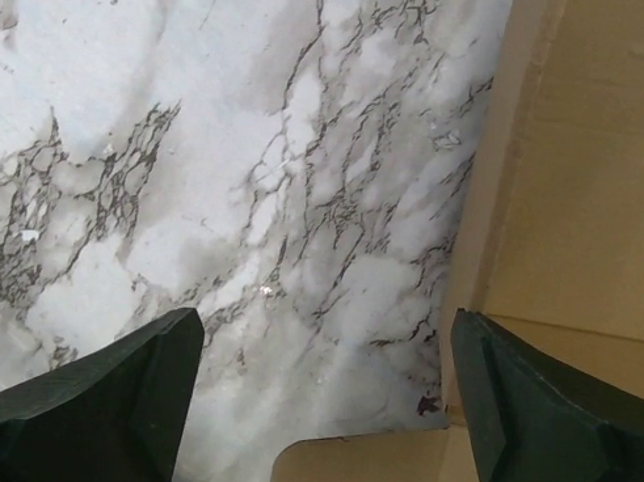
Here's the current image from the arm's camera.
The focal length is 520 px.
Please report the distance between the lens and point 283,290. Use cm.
22.8

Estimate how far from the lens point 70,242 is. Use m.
0.240

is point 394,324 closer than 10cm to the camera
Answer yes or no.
No

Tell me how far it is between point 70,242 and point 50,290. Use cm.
2.5

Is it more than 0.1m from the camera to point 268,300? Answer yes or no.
Yes

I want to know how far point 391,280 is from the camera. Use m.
0.221

